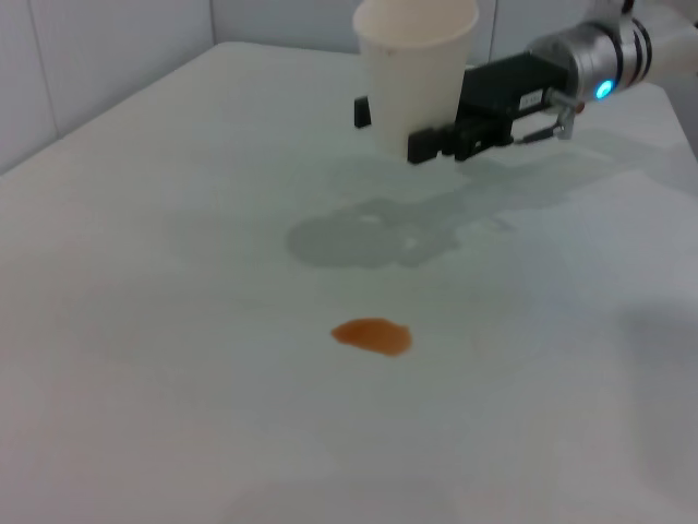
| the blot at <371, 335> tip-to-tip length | 4.5 cm |
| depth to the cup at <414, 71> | 36.7 cm |
